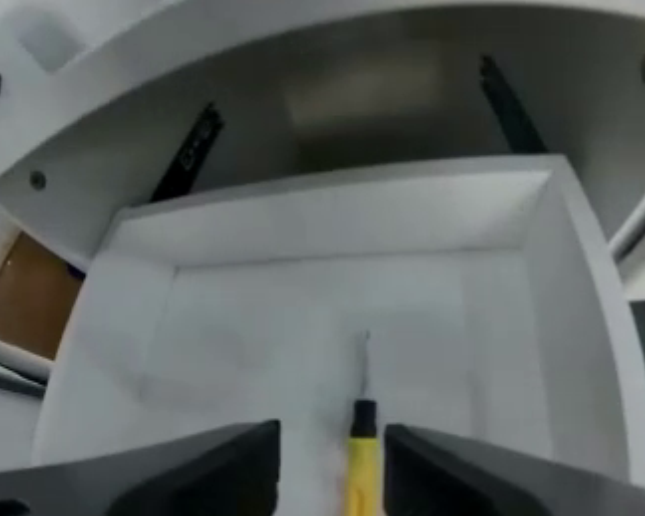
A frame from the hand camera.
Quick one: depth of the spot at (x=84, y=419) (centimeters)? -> 17.1 centimeters
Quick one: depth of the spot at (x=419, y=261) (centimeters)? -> 21.7 centimeters
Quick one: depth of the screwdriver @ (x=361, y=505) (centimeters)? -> 14.2 centimeters
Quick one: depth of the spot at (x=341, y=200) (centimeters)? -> 18.4 centimeters
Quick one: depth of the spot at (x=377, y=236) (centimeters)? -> 21.1 centimeters
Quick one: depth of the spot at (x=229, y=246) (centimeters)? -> 23.6 centimeters
